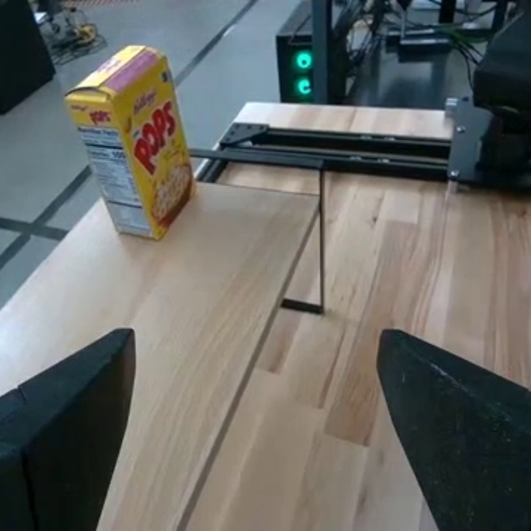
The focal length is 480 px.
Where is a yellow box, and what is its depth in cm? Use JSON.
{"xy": [123, 101], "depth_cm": 31.3}
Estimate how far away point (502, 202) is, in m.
0.569
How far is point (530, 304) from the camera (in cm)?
46.1
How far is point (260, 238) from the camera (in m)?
0.369
